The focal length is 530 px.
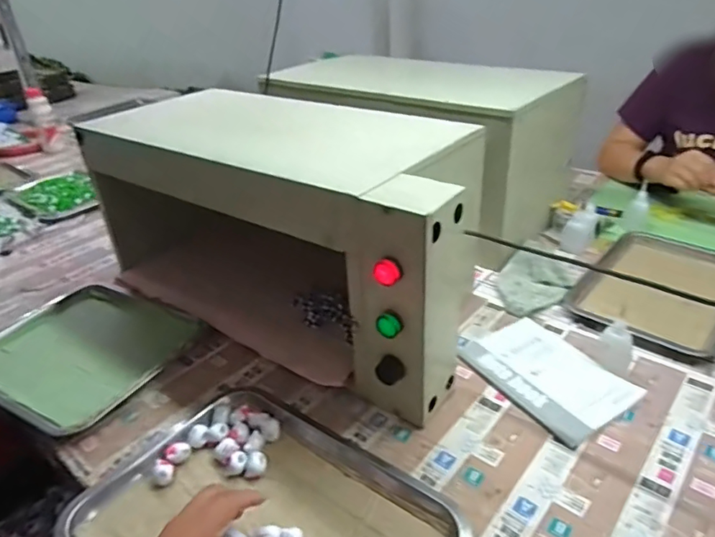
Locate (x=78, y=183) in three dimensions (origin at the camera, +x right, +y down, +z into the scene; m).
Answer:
(-0.685, -0.208, 1.295)

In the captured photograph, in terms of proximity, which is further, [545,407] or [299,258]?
[299,258]

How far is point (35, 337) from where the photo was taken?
2.636ft

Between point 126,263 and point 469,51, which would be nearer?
point 126,263

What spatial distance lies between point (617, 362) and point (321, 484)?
0.394 meters

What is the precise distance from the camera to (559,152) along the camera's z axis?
3.112 feet

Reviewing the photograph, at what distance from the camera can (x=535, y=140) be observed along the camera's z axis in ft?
2.771

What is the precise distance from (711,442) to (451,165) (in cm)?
44.6

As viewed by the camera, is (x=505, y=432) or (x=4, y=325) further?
(x=4, y=325)

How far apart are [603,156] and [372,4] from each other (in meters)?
1.513

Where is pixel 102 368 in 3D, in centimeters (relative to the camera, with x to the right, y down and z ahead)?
(-36.4, 14.3, 75.3)

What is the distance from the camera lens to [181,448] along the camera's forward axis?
58.2 centimetres

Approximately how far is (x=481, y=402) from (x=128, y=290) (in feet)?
2.001

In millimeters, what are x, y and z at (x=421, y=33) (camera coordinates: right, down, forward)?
(272, -1004, 2251)

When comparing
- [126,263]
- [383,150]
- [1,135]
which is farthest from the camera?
[1,135]

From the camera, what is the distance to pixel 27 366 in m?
0.746

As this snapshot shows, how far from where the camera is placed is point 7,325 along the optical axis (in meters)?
0.821

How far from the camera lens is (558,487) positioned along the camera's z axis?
549 millimetres

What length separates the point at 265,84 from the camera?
3.494 feet

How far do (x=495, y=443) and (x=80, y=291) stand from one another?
703mm

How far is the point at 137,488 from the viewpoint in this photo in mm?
553

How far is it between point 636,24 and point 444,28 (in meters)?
0.730

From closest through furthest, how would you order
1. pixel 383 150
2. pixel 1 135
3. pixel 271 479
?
pixel 271 479 → pixel 383 150 → pixel 1 135
